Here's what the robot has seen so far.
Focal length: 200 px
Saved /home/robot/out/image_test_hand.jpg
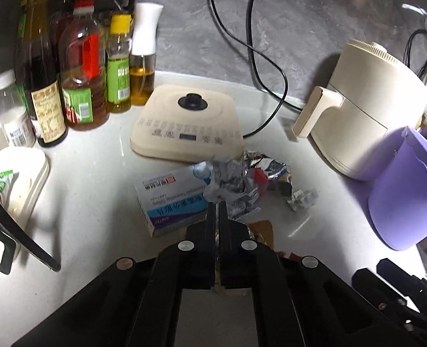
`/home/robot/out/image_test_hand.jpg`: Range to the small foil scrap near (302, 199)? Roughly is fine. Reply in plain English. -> 246 mm, roughly.
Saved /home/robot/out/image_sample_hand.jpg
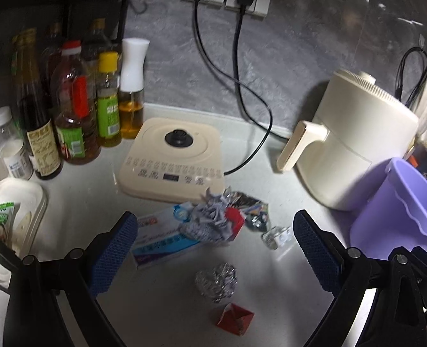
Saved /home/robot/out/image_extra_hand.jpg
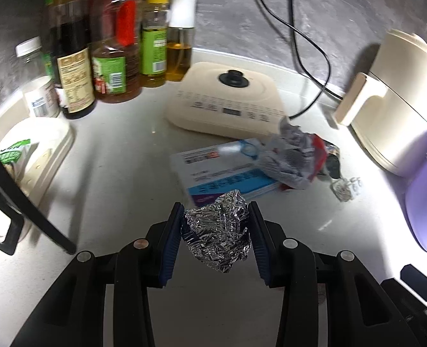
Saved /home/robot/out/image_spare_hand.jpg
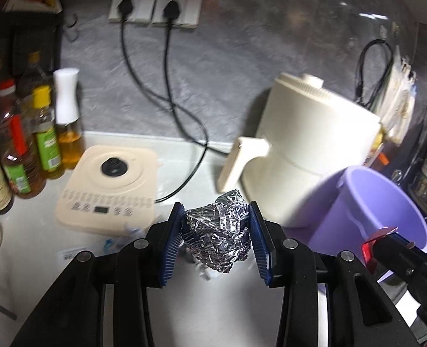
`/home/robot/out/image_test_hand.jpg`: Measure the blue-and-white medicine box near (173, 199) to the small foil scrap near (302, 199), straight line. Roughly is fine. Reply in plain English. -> 168 mm
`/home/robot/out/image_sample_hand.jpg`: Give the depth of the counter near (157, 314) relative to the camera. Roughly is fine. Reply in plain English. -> That's 174 mm.
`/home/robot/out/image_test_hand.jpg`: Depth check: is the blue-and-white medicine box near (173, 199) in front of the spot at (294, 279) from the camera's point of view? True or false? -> False
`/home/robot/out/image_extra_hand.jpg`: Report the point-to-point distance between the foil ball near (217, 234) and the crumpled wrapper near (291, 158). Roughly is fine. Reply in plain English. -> Looks like 103 mm.
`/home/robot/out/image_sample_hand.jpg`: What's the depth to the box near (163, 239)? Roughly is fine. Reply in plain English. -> About 228 mm.
